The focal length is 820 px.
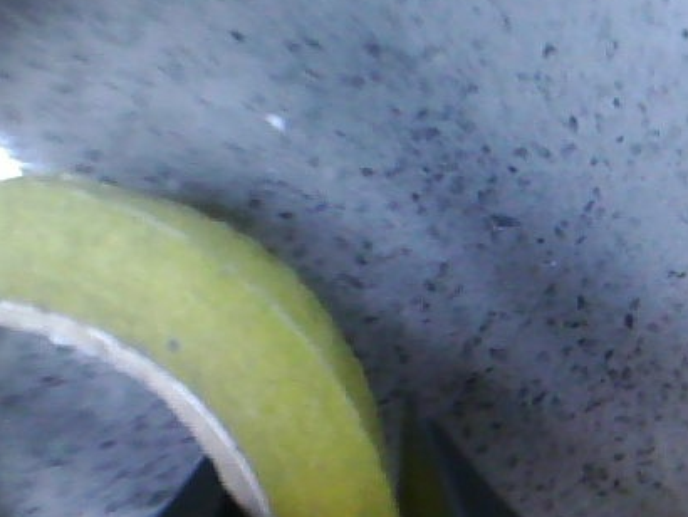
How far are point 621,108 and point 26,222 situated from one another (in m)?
0.133

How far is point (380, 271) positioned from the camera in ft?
0.582

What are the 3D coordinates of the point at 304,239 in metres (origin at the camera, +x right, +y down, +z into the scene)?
(-0.008, -0.004, 0.176)

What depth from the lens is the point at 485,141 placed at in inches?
7.03

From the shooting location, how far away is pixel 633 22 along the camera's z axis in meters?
0.180

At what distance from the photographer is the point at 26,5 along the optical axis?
16.9 centimetres

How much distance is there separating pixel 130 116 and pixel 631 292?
4.49 inches

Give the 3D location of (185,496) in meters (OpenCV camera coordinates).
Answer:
(-0.018, 0.027, 0.093)

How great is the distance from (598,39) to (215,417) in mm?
127

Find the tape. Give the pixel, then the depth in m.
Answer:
[119,302], 0.094 m

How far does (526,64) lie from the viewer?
0.586ft

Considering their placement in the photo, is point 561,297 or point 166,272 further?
point 561,297

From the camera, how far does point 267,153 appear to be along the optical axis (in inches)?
6.86

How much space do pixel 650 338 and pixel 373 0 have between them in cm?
9.4

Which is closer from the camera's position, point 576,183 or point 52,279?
point 52,279

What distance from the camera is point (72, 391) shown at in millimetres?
173

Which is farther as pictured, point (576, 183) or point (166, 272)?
point (576, 183)

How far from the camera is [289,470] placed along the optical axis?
0.096m
